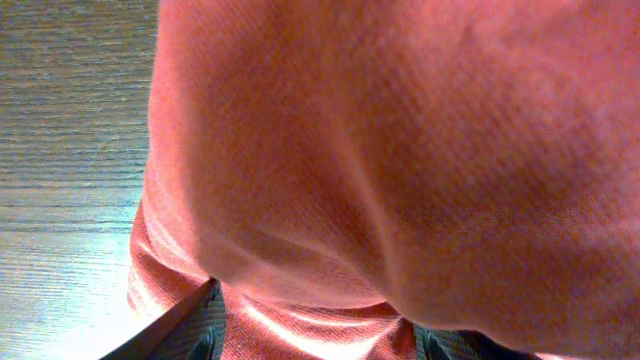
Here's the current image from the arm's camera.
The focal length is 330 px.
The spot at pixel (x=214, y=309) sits 3.4in from the camera.
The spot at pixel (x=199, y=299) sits 3.1in from the camera.
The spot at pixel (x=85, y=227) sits 4.9in from the camera.
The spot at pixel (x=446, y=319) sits 2.8in from the camera.
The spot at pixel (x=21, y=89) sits 4.0in from the camera.
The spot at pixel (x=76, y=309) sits 5.8in from the camera.
